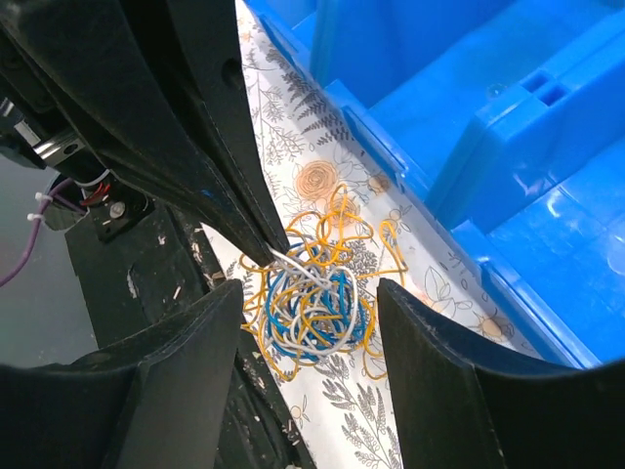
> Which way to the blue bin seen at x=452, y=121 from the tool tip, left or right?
Right
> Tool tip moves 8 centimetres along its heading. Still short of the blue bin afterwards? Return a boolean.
True
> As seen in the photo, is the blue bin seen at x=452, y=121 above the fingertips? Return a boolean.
True
